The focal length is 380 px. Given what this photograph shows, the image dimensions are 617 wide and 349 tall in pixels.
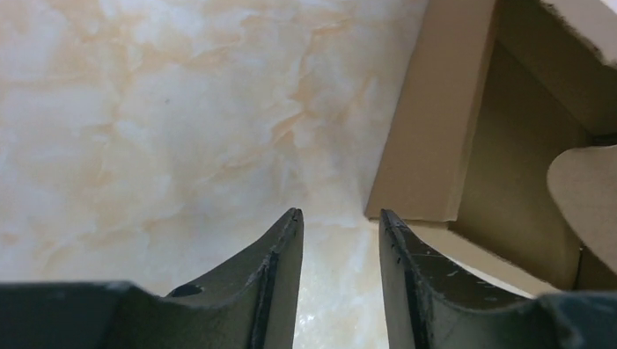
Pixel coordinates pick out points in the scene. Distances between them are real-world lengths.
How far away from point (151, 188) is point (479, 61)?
0.17 meters

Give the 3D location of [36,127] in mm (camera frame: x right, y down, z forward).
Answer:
(-101, -17, 149)

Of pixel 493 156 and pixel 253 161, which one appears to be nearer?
pixel 253 161

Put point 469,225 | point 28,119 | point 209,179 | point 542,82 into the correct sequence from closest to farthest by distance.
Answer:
point 28,119 → point 209,179 → point 469,225 → point 542,82

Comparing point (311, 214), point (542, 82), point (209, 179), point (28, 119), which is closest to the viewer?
point (28, 119)

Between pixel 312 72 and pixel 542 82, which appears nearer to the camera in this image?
pixel 312 72

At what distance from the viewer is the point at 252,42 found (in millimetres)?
192

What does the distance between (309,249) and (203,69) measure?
0.338 ft

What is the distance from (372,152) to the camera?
0.737ft

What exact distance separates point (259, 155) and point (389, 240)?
0.316ft

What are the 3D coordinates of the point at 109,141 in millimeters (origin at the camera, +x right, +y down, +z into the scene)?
(-80, -13, 160)

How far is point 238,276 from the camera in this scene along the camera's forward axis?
8.4 cm

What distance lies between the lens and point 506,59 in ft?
0.95

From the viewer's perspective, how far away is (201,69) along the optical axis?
7.06 inches

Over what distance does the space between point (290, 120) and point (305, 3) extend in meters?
0.07

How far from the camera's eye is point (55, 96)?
5.99 inches

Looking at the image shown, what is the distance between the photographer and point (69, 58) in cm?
15.5

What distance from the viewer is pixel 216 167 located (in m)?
0.18

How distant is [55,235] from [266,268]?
10.5 cm

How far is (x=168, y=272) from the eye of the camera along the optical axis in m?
0.17

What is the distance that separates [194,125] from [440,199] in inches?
4.62

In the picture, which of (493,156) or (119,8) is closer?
(119,8)

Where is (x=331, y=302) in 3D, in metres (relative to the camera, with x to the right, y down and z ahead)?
(0.013, 0.069, 0.206)
